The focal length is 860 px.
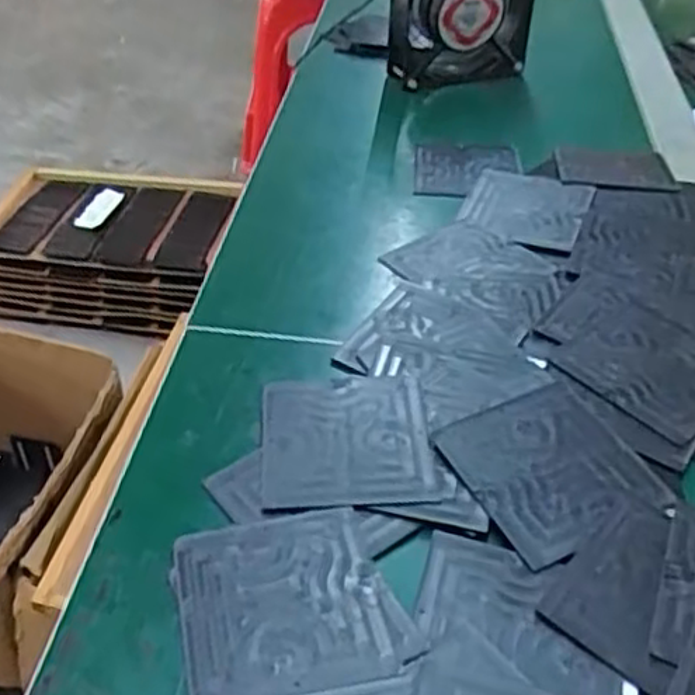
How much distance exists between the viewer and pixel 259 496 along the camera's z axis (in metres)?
0.397

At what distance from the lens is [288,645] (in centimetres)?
33.7

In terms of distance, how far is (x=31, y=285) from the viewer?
1.538m

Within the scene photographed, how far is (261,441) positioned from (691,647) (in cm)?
20.0

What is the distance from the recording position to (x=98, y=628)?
342 millimetres

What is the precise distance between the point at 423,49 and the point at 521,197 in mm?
248

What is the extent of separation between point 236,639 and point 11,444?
41.06 inches

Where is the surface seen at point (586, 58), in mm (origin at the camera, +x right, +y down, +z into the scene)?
(206, -250, 753)

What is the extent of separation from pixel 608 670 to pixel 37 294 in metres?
1.399

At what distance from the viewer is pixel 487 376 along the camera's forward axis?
0.454m

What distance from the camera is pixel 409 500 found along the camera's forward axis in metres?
0.392

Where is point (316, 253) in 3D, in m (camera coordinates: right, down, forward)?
(-0.021, -0.062, 0.565)

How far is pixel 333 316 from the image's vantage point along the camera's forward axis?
0.501 metres

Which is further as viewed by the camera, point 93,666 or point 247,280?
point 247,280

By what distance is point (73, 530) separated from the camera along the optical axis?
3.057 ft

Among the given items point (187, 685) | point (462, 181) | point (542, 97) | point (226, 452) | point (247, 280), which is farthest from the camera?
point (542, 97)

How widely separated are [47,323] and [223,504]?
129.5 cm

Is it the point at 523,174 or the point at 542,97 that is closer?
the point at 523,174

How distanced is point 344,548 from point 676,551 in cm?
13.8

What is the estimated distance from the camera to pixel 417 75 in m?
0.784

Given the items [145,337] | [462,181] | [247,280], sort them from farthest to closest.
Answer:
[145,337]
[462,181]
[247,280]

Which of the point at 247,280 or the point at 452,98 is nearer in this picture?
the point at 247,280

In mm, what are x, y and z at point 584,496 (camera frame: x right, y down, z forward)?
(104, 66, 395)
